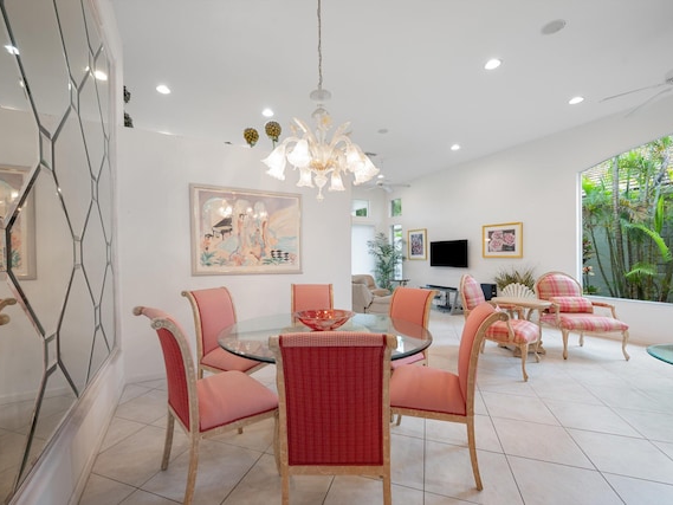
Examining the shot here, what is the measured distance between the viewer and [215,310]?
7.86 ft

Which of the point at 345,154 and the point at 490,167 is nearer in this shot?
the point at 345,154

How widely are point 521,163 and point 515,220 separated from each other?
40.1 inches

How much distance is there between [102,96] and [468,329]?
3.01 m

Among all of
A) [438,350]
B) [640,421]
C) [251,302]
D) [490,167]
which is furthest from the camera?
[490,167]

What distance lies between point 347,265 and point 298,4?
103 inches

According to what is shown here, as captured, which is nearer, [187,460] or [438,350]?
[187,460]

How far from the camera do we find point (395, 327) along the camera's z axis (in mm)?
2243

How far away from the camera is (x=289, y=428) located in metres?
1.22

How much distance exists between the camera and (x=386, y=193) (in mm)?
8681

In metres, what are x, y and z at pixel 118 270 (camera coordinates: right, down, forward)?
(-1.95, 0.16, 2.62)

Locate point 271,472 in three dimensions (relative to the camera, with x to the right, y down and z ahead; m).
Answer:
(-0.36, 1.22, 1.65)

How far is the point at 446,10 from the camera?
2.40 metres

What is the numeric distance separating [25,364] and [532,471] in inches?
95.0

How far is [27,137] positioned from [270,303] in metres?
2.55

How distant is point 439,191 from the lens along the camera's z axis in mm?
7160

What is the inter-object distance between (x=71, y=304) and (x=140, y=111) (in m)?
3.52

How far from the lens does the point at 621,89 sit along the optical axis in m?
3.71

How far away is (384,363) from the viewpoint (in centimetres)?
114

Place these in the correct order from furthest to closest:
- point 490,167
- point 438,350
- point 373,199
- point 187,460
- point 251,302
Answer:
point 373,199
point 490,167
point 438,350
point 251,302
point 187,460

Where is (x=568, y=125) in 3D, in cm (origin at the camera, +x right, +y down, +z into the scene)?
(358, -196, 479)

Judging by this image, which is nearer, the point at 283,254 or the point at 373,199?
the point at 283,254

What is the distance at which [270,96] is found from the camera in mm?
3595
